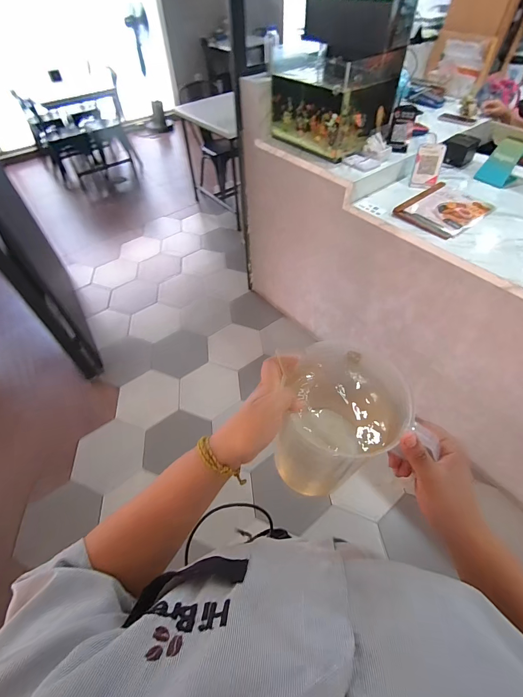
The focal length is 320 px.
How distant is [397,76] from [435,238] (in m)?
0.75

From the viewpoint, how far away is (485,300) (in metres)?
1.06

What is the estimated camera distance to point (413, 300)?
1.26m

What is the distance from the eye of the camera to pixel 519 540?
1.40m

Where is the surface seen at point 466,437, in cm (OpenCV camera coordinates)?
(90.0, 39.3, 140.5)

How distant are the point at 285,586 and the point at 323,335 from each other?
1682 mm

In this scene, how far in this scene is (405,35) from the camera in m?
1.22

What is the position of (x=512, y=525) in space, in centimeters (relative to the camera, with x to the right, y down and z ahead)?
(110.0, 77.6, 140.2)

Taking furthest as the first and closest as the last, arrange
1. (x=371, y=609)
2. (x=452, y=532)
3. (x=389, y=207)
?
1. (x=389, y=207)
2. (x=452, y=532)
3. (x=371, y=609)

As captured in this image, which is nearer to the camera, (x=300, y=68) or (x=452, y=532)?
(x=452, y=532)

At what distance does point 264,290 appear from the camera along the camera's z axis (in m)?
2.10

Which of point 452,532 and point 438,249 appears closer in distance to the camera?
point 452,532

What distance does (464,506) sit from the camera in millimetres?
319

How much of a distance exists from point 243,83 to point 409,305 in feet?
4.23

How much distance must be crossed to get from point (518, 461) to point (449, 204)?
1.04 metres

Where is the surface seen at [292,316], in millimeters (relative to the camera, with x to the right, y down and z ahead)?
(193, -203, 2004)

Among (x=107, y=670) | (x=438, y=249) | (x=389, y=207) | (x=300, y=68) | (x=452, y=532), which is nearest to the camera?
(x=107, y=670)

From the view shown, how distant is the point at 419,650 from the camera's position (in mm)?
219

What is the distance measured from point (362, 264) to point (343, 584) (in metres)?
1.33

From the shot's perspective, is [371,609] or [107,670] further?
[371,609]

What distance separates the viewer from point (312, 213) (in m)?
1.53

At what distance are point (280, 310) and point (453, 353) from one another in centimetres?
105.9

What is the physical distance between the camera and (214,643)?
20.8 centimetres
